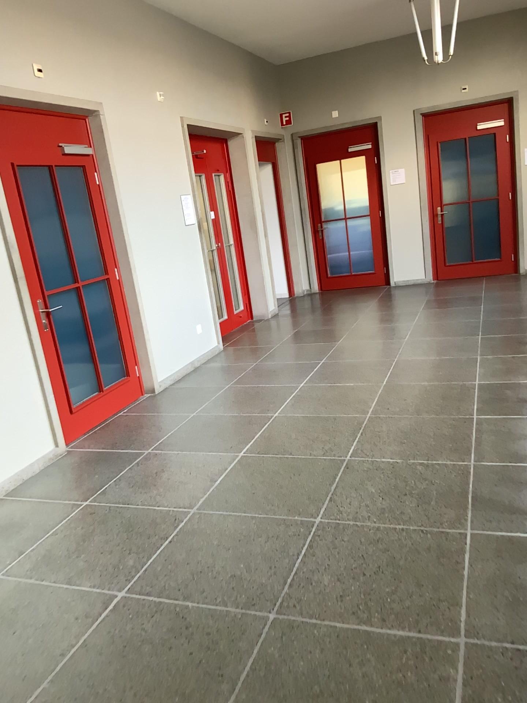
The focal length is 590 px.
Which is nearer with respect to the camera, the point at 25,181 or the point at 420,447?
the point at 420,447

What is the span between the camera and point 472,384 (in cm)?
439

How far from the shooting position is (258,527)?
2.86 m

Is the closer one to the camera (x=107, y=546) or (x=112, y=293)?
(x=107, y=546)

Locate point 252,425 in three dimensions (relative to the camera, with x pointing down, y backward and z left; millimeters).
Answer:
(543, -4176, 86)

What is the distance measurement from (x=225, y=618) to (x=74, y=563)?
900 millimetres

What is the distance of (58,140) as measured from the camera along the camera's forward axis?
4309 millimetres

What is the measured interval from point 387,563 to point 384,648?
18.7 inches

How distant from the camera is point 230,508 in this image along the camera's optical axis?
10.1 ft

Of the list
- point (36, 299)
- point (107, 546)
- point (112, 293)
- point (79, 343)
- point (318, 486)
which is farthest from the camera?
point (112, 293)

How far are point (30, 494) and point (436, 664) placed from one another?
2.58m

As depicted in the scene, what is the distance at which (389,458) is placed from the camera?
339 cm

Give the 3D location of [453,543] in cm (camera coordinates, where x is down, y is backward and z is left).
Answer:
(84, -253, -81)

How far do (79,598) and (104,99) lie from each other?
150 inches

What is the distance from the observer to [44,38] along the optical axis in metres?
4.15

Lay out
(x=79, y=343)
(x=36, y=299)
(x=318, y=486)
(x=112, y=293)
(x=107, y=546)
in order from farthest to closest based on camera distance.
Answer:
1. (x=112, y=293)
2. (x=79, y=343)
3. (x=36, y=299)
4. (x=318, y=486)
5. (x=107, y=546)

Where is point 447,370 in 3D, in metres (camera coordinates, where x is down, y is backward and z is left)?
(0.17, -4.76, -1.48)

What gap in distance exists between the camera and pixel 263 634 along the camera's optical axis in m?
2.14

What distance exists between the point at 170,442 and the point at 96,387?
1.06 m

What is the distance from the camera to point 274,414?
4.32 meters

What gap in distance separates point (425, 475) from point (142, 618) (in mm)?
1624

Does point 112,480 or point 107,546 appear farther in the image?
point 112,480

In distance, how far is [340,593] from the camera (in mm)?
2303
